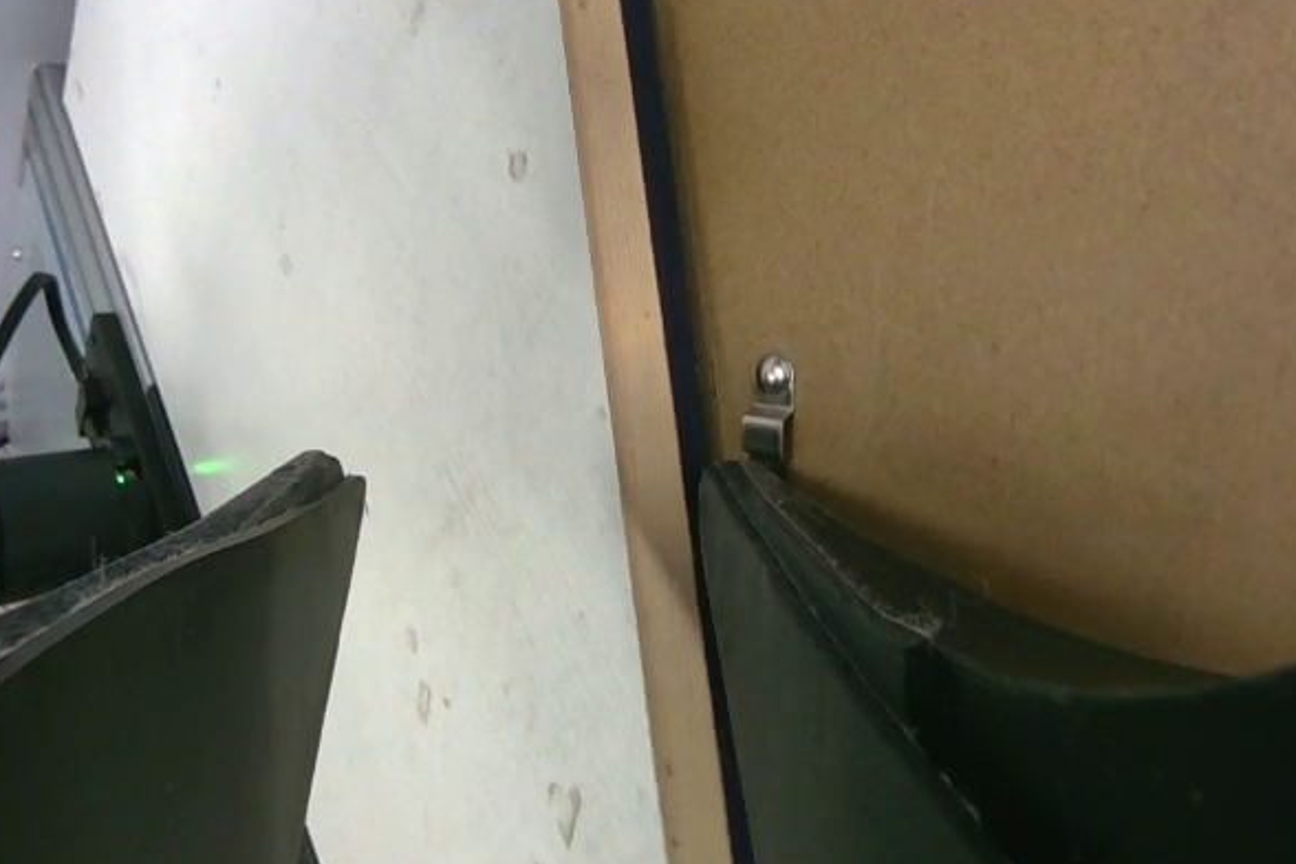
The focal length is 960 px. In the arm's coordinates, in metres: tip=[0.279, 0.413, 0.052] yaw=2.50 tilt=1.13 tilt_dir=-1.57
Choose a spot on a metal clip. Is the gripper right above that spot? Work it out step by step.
Metal clip: pixel (774, 380)
Going straight down, the gripper lands at: (634, 459)
Offset right in the image ≈ 0.024 m
Offset up in the image ≈ 0.014 m
Image right, in the arm's axes = (cos(yaw), sin(yaw)) = (cos(2.50), sin(2.50)) = (-0.801, 0.598)
Image up, in the arm's axes = (-sin(yaw), cos(yaw)) = (-0.598, -0.801)
Move = offset right · image right + offset up · image up = 0.024 · (-0.801, 0.598) + 0.014 · (-0.598, -0.801) = (-0.028, 0.003) m
New position = tip + move = (0.279, 0.413) + (-0.028, 0.003) = (0.251, 0.416) m
Distance to move = √((-0.028)² + 0.003²) = 0.028 m
Lined up (within 0.02 m)? 0.028 ≥ 0.02, so no
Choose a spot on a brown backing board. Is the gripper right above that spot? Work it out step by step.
Brown backing board: pixel (1074, 67)
Going straight down, the gripper lands at: (634, 459)
Offset right in the image ≈ 0.067 m
Offset up in the image ≈ 0.055 m
Image right, in the arm's axes = (cos(yaw), sin(yaw)) = (cos(2.50), sin(2.50)) = (-0.801, 0.598)
Image up, in the arm's axes = (-sin(yaw), cos(yaw)) = (-0.598, -0.801)
Move = offset right · image right + offset up · image up = 0.067 · (-0.801, 0.598) + 0.055 · (-0.598, -0.801) = (-0.087, -0.004) m
New position = tip + move = (0.279, 0.413) + (-0.087, -0.004) = (0.192, 0.409) m
Distance to move = √((-0.087)² + (-0.004)²) = 0.087 m
Lined up (within 0.02 m)? 0.087 ≥ 0.02, so no
